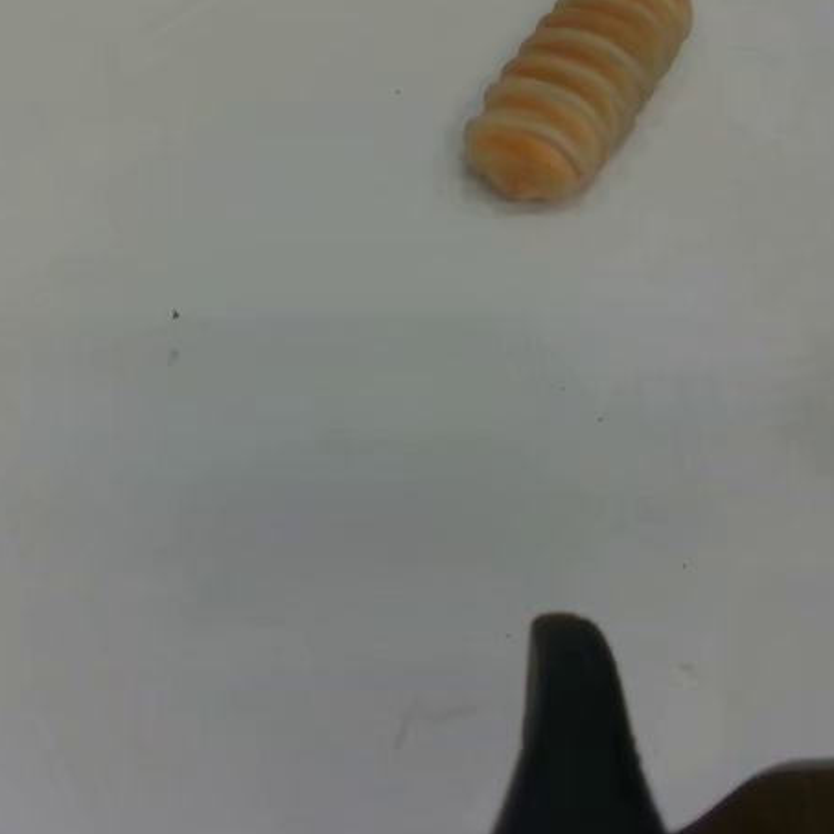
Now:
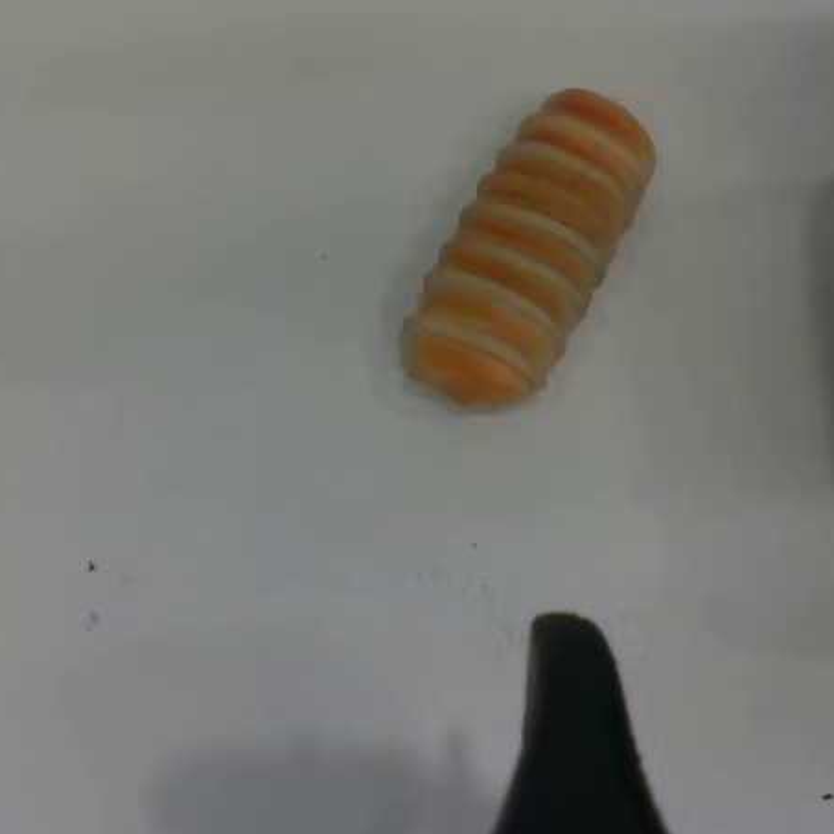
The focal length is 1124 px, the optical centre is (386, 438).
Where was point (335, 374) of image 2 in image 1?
[403, 180]
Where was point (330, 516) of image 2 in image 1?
[392, 288]
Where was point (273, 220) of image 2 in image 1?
[354, 62]
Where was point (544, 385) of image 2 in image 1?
[590, 179]
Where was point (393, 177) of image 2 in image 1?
[461, 35]
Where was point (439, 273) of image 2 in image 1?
[499, 83]
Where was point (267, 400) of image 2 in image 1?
[341, 197]
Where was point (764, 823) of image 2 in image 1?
[790, 553]
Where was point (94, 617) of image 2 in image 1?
[175, 356]
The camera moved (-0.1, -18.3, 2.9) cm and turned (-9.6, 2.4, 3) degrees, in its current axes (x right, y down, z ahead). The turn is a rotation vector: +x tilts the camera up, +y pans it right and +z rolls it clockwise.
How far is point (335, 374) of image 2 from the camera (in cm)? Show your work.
Same point in image 1: (403, 180)
Lens distortion: small
With the camera's turn undone = (403, 180) rotated by (9.6, -2.4, -3) degrees = (336, -28)
Shift in y = -28 − 374 = -402 px
Pixels from centre = -28 − 438 = -466 px
Depth = (focal length × move down − pixels from centre × move ahead) / shift = (1124 × (-18.3) − (-466) × 2.9) / (-402) = (-20569.2 − (-1351.4)) / (-402) = -19217.8 / (-402) = 47.8 cm
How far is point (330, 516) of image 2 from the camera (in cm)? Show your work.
Same point in image 1: (392, 288)
Lens distortion: small
With the camera's turn undone = (392, 288) rotated by (9.6, -2.4, -3) degrees = (331, 91)
Shift in y = 91 − 516 = -425 px
Pixels from centre = 91 − 438 = -347 px
Depth = (focal length × move down − pixels from centre × move ahead) / shift = (1124 × (-18.3) − (-347) × 2.9) / (-425) = (-20569.2 − (-1006.3)) / (-425) = -19562.9 / (-425) = 46.0 cm
